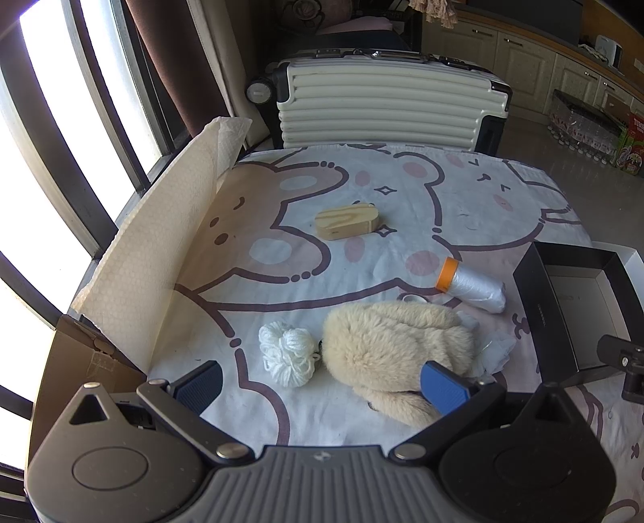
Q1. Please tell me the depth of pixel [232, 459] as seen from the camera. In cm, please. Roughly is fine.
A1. Approx. 6cm.

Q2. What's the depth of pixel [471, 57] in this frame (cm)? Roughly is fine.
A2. Approx. 116cm.

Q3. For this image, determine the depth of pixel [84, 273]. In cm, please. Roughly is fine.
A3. Approx. 32cm.

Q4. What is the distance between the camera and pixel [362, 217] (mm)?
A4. Approx. 401mm.

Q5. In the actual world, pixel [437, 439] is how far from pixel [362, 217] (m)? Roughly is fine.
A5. Approx. 0.37m.

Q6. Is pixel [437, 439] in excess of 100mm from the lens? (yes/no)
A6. No.

